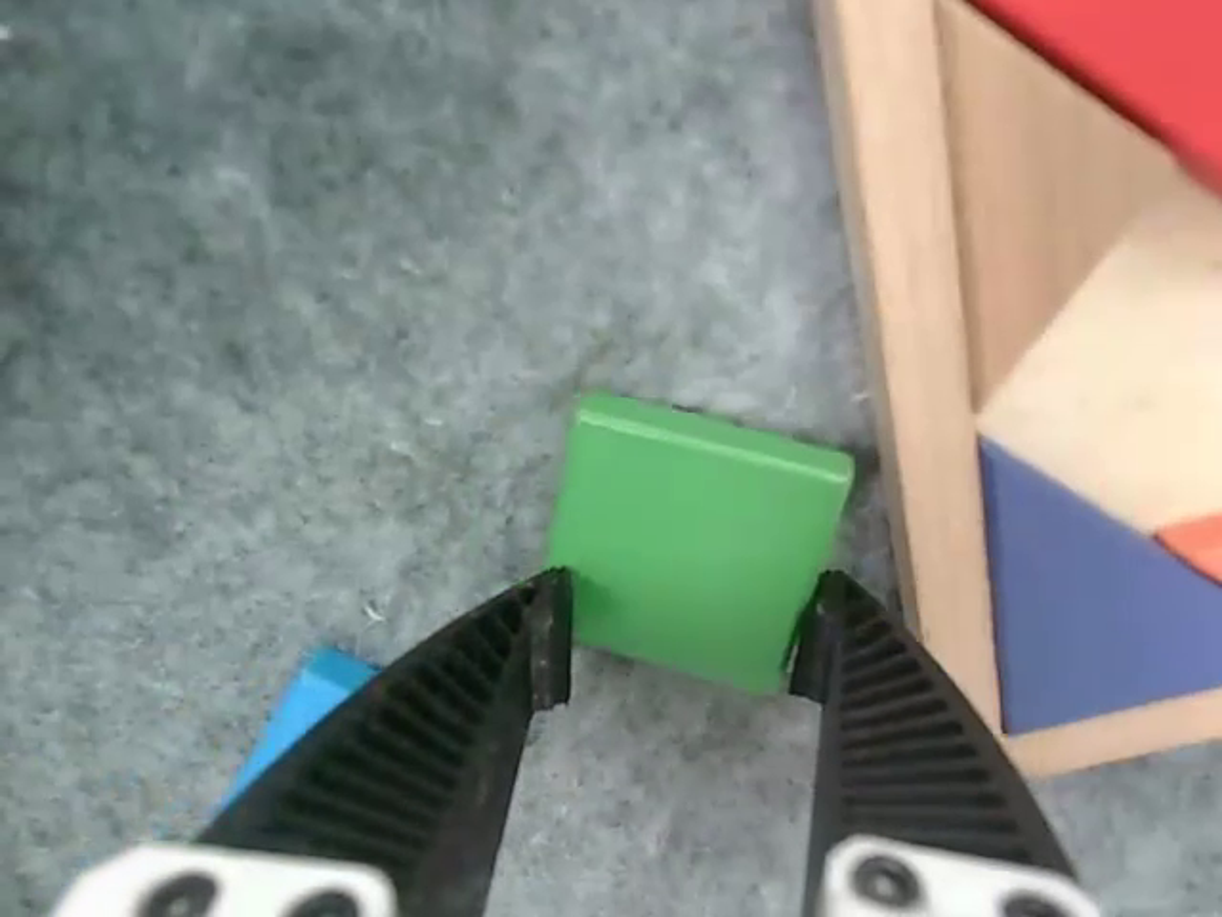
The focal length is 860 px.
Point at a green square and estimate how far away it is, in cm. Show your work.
Position in the image: (695, 526)
Edge pixels: (557, 505), (818, 577)
Apparent size = sqrt((818 - 557)^2 + (577 - 505)^2) = 271 px
Actual size ≈ 4.0 cm
Distance from the camera = focal length * actual size / apparent size = 860 * 4.0 / 271 = 12.7 cm
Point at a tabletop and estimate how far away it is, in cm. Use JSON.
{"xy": [287, 287], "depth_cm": 11.2}
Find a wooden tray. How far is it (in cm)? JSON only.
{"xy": [883, 287], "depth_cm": 11.1}
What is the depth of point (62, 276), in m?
0.11
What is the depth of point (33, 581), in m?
0.12
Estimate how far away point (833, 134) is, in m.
0.11
